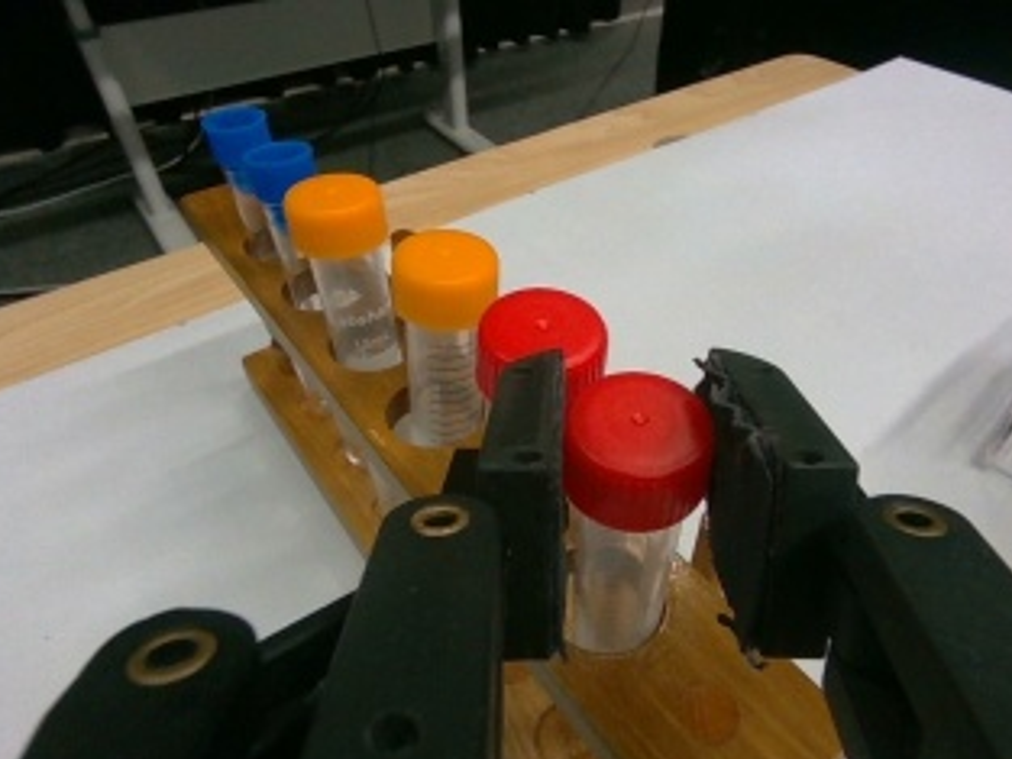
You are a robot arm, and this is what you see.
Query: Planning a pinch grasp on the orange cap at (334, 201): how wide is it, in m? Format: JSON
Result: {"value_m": 0.020}
